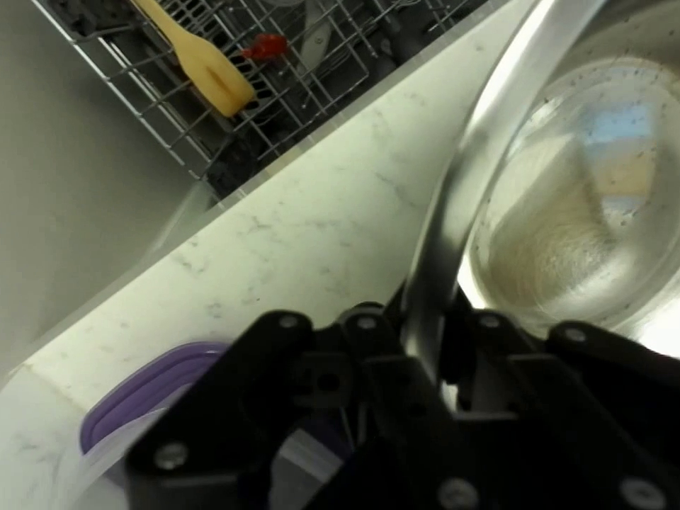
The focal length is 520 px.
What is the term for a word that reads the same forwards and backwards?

A palindrome

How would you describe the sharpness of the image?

The image is somewhat soft, and the gripper in the foreground is blurred.

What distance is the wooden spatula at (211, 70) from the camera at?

The camera is 64.1 centimeters from the wooden spatula at (211, 70).

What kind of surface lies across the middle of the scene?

A pale, marble-patterned countertop

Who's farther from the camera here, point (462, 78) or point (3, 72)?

My answer is point (3, 72).

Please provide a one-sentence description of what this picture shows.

A black gripper holds a shiny metal handle or utensil above a pale, marbled surface, with a shiny metal vessel, a purple-rimmed container and a wire rack holding utensils nearby.

